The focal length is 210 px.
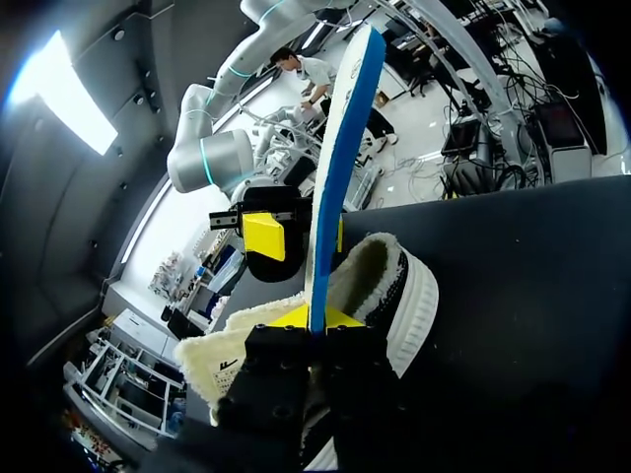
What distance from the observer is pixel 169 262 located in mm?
3767

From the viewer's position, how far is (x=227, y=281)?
142.7 cm

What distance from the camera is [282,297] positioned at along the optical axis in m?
0.318

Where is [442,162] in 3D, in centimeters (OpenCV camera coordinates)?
(96.3, -54.2, 134.1)

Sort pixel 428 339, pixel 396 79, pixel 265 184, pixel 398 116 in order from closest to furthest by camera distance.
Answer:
pixel 428 339, pixel 265 184, pixel 398 116, pixel 396 79

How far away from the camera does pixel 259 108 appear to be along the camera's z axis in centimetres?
448.0

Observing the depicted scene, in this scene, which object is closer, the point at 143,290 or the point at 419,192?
the point at 419,192

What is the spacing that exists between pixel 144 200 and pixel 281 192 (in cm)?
485.0

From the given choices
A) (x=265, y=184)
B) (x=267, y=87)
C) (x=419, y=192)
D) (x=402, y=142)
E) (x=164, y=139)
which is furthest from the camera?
(x=267, y=87)

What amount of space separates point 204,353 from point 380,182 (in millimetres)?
2022

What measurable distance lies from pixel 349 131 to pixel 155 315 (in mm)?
4876

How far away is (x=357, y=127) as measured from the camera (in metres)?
0.065

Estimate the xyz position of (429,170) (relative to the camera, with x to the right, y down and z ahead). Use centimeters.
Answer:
(87.1, -47.8, 141.1)

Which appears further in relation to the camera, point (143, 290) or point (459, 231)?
point (143, 290)

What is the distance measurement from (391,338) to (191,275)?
4.889 metres

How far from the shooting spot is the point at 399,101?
2947 mm

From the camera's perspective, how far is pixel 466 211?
14.0 centimetres

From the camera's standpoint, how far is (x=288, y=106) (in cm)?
150.8

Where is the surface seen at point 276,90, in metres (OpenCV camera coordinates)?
(-1.106, -3.834, 4.605)

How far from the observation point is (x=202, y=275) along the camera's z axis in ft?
12.086

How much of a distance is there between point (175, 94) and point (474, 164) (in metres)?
4.243

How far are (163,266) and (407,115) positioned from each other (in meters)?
5.437
